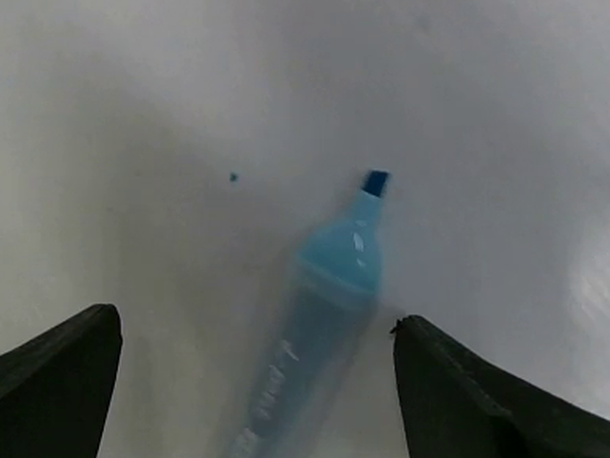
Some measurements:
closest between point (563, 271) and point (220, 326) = point (563, 271)
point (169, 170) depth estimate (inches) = 6.5
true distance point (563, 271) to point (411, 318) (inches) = 1.4
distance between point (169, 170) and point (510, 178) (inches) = 3.4
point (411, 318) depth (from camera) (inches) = 5.6
